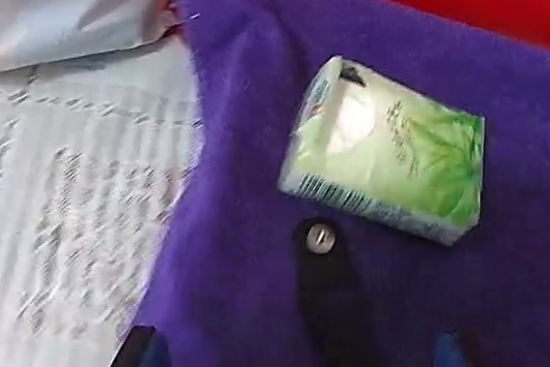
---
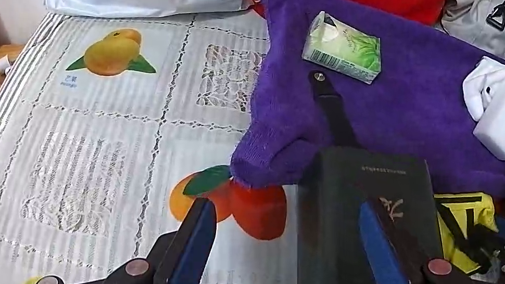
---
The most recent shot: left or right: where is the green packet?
right
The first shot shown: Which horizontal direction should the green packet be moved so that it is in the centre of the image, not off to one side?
left
